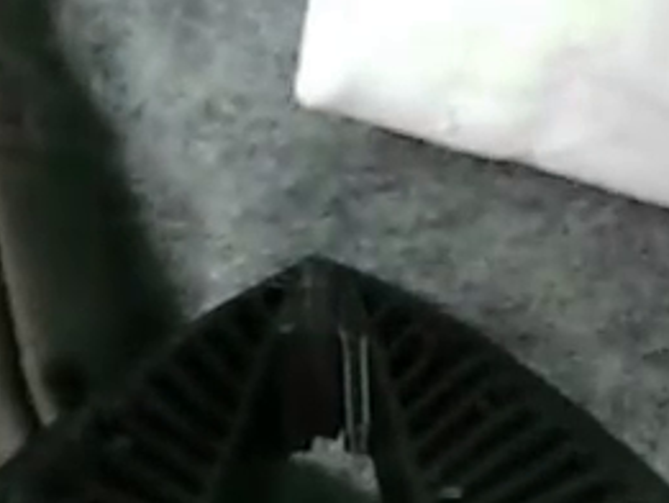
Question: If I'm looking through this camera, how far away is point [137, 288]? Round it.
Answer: It's about 12 centimeters away.

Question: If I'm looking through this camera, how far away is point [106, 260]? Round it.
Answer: It's about 11 centimeters away.

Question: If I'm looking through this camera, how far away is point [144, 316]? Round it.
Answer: It's about 12 centimeters away.

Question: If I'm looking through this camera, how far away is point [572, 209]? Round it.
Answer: It's about 11 centimeters away.

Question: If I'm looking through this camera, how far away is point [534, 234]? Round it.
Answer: It's about 11 centimeters away.

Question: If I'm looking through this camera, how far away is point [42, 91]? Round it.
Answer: It's about 11 centimeters away.

